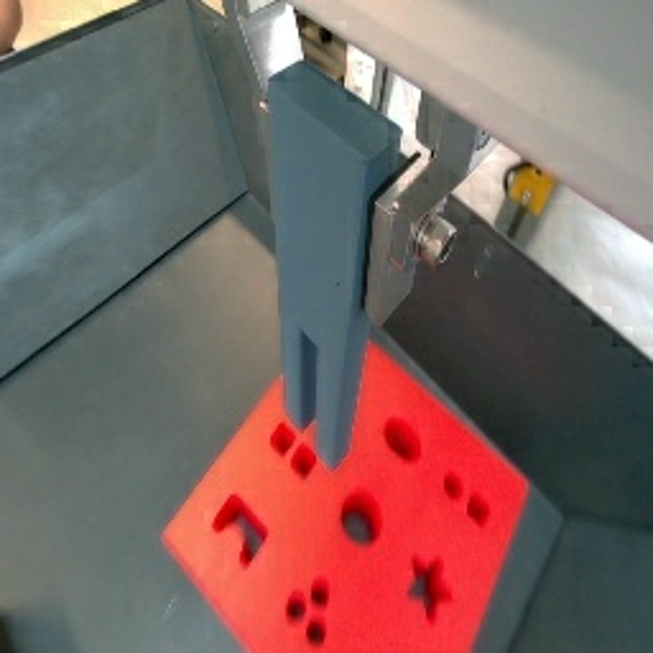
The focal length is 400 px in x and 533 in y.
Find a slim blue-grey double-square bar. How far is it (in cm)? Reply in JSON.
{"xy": [330, 154], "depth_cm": 11.2}
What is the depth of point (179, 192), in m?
0.520
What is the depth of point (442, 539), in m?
0.336
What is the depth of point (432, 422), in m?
0.382
